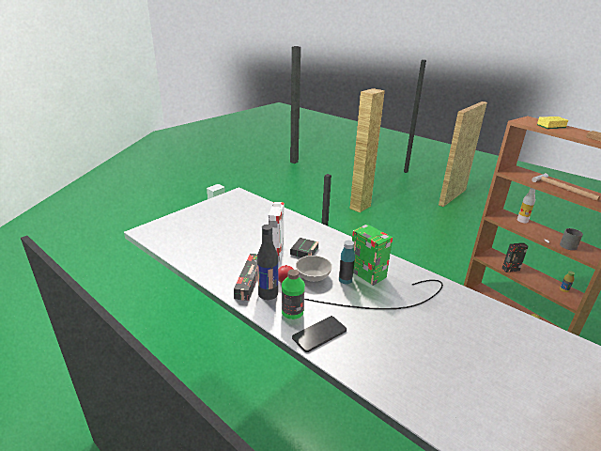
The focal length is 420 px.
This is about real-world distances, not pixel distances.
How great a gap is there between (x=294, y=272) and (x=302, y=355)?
21.3cm

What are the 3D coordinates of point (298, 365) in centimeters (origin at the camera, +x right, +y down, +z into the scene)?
(-1.2, 73.4, 219.2)

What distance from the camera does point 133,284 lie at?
2749mm

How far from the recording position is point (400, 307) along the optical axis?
1204 mm

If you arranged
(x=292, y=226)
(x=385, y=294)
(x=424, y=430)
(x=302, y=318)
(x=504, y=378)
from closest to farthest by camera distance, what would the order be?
(x=424, y=430) < (x=504, y=378) < (x=302, y=318) < (x=385, y=294) < (x=292, y=226)

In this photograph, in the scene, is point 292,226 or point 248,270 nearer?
point 248,270

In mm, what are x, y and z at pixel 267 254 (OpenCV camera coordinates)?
(-93, 79, 1155)

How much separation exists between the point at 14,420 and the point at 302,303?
1.62 meters

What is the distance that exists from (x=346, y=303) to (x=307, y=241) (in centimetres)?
32.1

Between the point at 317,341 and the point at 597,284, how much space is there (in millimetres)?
1802

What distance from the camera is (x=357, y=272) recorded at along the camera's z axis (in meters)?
1.34

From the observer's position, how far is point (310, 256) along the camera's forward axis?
4.462 ft

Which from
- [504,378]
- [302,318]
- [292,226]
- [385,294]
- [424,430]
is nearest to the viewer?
[424,430]

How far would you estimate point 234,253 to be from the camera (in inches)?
56.63

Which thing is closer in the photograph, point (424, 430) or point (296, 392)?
point (424, 430)

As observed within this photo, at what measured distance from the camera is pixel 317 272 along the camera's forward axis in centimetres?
134.3

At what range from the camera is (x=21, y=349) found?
2.24 meters

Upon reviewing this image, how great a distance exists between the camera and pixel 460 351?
1068 millimetres

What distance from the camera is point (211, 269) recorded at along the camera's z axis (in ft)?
4.44

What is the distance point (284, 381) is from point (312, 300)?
104.6 cm

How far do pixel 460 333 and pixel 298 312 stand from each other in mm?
443

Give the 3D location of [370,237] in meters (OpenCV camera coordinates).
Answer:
(0.211, 0.035, 1.256)

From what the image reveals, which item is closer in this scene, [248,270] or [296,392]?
[248,270]
